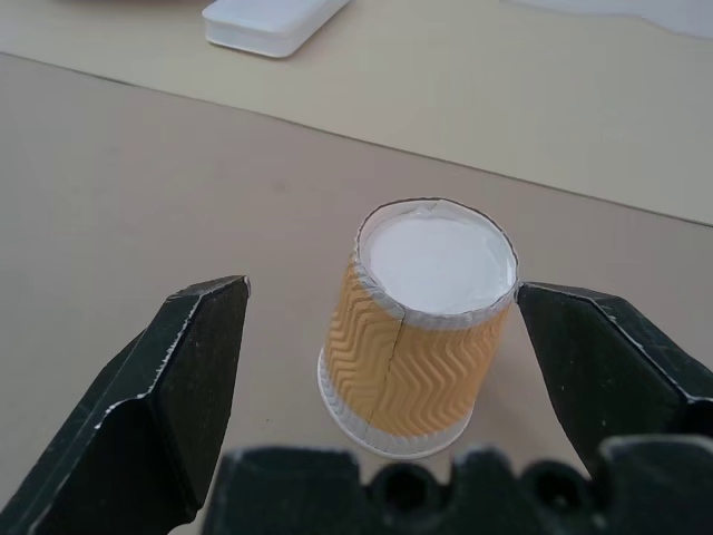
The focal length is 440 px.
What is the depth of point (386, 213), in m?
0.15
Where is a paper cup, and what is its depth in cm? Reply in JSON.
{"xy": [429, 281], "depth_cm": 13.7}
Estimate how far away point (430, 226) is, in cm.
15.4
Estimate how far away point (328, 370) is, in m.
0.17
